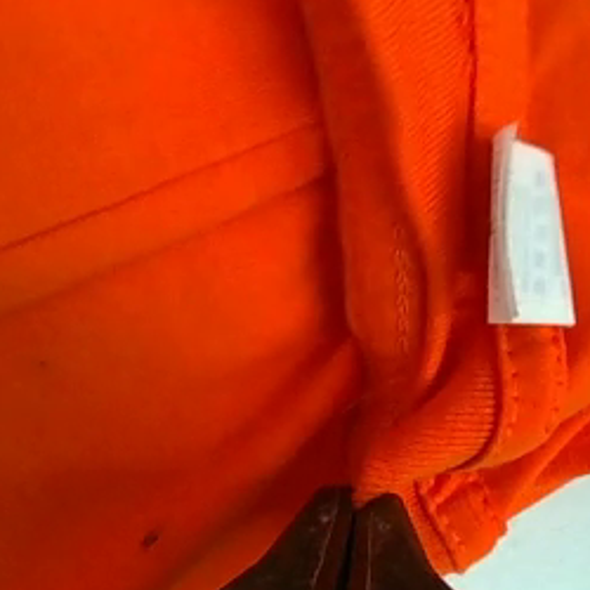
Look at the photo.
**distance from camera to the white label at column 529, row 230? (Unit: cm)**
Approx. 13.1 centimeters.

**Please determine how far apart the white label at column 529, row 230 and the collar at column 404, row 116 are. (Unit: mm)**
Approx. 24 millimeters.

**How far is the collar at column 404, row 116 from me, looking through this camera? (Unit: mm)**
Approx. 121 millimeters.

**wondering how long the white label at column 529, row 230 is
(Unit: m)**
Approx. 0.025 meters.

